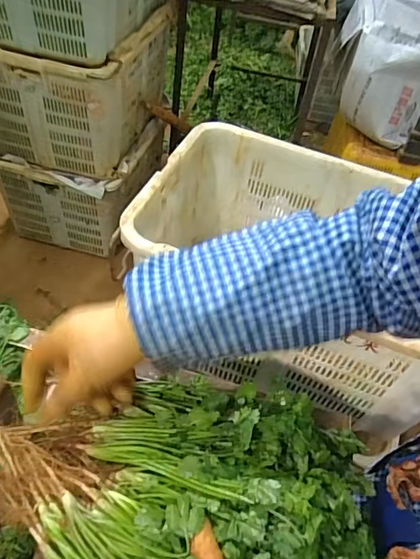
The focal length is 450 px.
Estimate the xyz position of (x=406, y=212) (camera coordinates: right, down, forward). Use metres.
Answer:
(0.146, -0.049, 0.330)

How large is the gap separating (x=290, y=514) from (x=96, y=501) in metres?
0.155

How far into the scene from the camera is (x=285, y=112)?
8.673 feet

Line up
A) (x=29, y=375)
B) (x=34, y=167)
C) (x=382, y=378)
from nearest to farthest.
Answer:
(x=29, y=375) < (x=382, y=378) < (x=34, y=167)

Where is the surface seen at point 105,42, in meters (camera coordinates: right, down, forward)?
(-0.280, -0.635, 1.232)

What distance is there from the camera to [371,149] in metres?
1.658

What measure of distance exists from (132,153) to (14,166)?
37.7cm

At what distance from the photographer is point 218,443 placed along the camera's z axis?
1.314 feet

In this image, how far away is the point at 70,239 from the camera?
5.457 ft

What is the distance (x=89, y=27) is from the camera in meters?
1.157

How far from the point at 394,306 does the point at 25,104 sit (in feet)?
4.157

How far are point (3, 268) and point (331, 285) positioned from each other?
152.0 cm

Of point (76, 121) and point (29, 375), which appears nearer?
point (29, 375)

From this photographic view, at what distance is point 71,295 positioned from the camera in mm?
1584

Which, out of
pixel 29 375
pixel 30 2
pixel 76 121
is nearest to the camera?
pixel 29 375

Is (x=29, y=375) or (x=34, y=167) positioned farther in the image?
(x=34, y=167)

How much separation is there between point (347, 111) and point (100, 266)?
1061 millimetres

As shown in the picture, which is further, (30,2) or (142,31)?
(142,31)

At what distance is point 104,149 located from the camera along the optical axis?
140.3 centimetres

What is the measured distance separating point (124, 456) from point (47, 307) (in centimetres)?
123.1

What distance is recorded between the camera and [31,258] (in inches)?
65.63

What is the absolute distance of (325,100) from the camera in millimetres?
2576

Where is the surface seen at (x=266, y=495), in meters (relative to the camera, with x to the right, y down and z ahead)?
(0.046, 0.175, 0.357)
